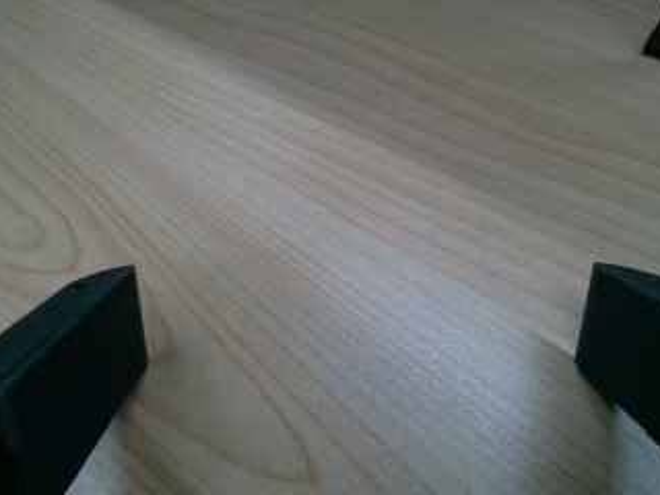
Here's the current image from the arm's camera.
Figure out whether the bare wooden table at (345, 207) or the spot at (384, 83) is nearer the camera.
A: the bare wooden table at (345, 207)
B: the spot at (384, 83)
A

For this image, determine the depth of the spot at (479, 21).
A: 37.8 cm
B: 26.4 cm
B

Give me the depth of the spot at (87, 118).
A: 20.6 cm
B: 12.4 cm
A

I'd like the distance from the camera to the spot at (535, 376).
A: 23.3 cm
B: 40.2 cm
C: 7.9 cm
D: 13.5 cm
D

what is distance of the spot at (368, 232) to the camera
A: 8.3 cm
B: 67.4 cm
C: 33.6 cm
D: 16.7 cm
D

